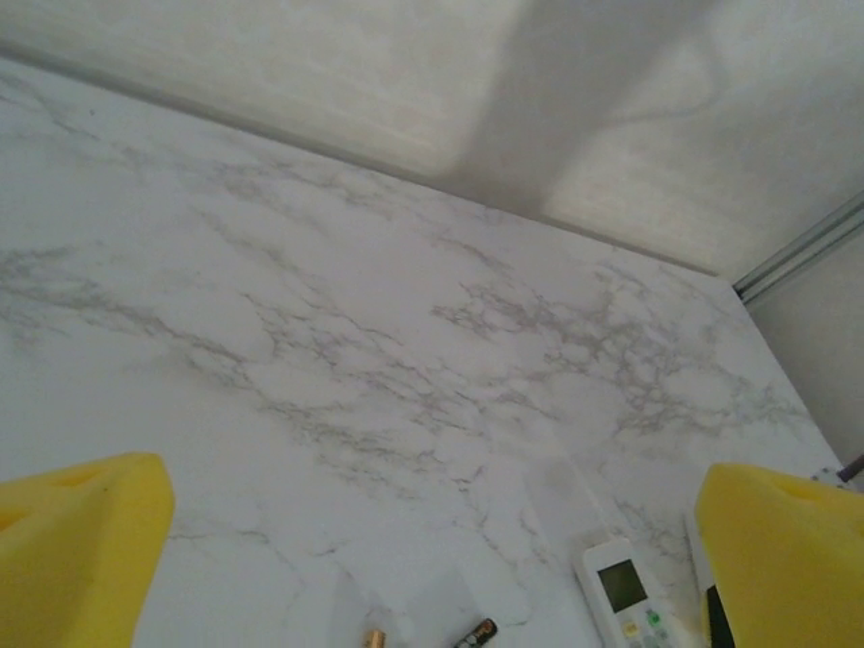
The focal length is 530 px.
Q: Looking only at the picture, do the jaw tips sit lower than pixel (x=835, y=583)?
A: No.
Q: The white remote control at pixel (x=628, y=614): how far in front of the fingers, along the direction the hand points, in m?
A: I'd say 0.140 m.
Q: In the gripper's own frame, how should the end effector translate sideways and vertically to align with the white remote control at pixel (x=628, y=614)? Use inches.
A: Go 5.0 in right and 10.5 in down.
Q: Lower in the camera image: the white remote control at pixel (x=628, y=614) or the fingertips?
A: The white remote control at pixel (x=628, y=614) is lower in the camera image.
